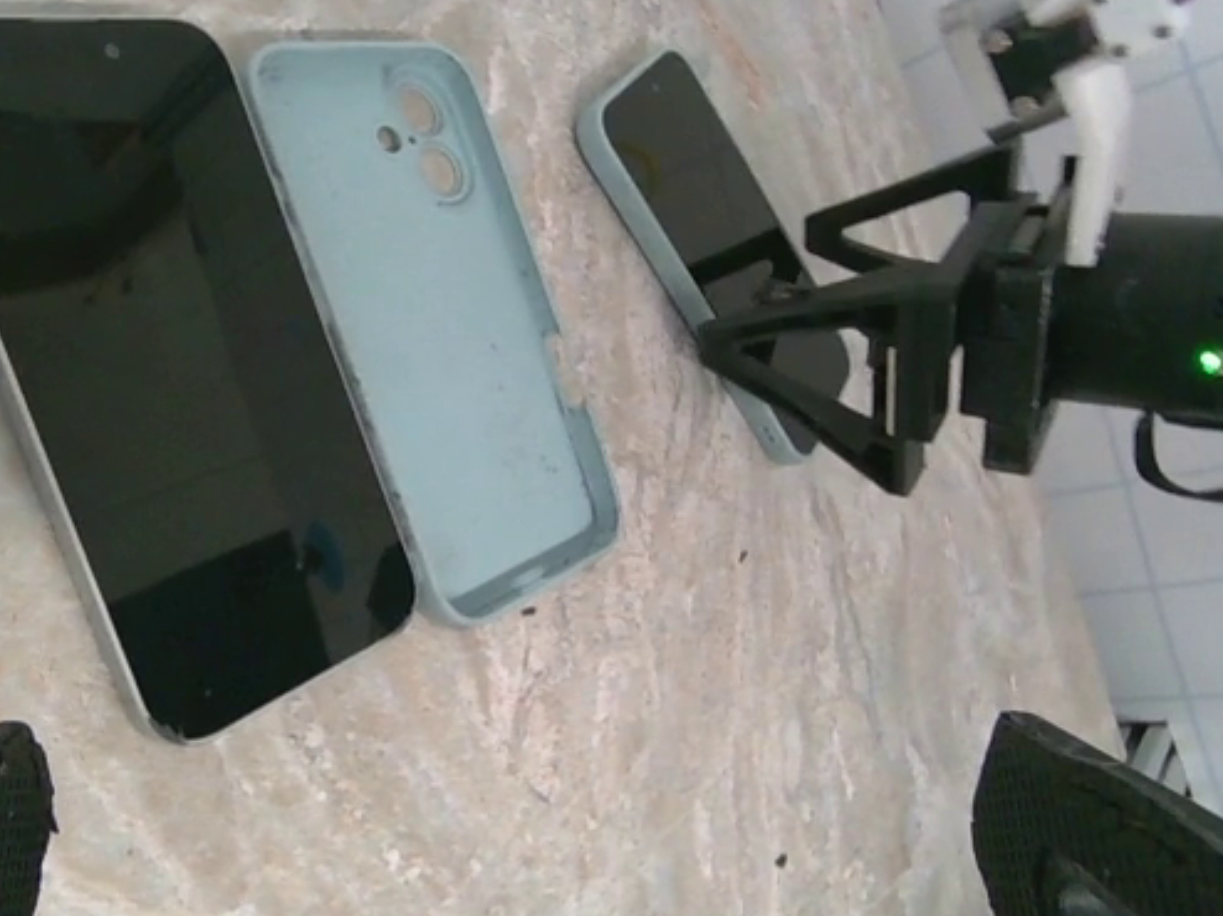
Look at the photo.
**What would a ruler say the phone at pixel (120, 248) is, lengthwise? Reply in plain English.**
Physically, the phone at pixel (120, 248) is about 0.144 m in length.

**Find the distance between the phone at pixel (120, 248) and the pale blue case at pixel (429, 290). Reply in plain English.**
distance from the phone at pixel (120, 248) to the pale blue case at pixel (429, 290) is roughly 0.085 m

